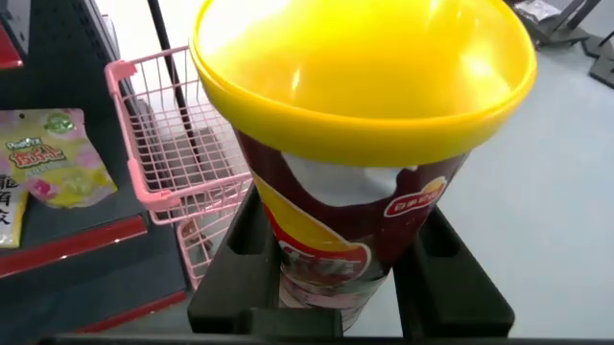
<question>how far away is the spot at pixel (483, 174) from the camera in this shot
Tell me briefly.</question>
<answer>The spot at pixel (483, 174) lies at roughly 1.49 metres from the camera.</answer>
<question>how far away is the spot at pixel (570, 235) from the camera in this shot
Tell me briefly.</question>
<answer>The spot at pixel (570, 235) lies at roughly 1.33 metres from the camera.</answer>
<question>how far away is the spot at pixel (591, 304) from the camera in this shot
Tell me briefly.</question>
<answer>The spot at pixel (591, 304) lies at roughly 1.16 metres from the camera.</answer>
